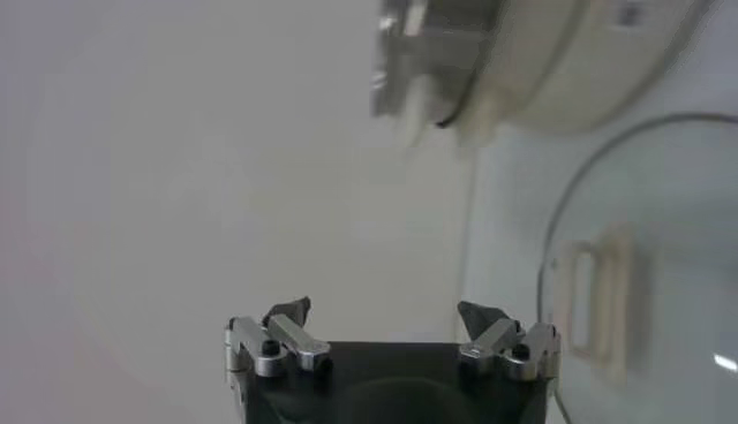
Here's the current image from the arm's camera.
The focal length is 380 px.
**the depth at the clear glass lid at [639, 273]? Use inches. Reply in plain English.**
The distance between the camera and the clear glass lid at [639, 273] comes out to 12.2 inches.

